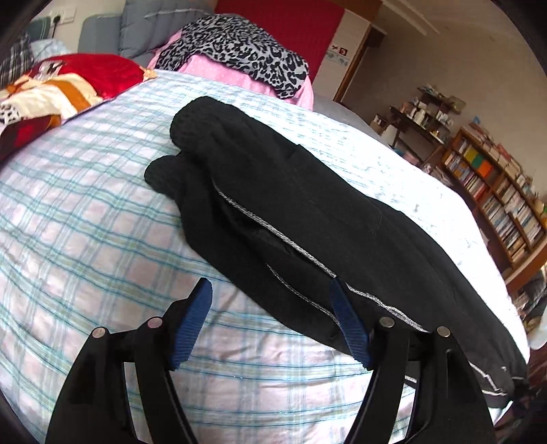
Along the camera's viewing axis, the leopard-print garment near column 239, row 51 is 615 mm out.
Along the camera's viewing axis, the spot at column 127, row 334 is 64 mm out.
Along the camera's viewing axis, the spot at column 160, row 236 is 147 mm out.
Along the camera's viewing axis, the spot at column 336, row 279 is 104 mm out.
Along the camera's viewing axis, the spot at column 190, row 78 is 391 mm out.
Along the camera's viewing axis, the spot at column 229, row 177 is 156 mm out.
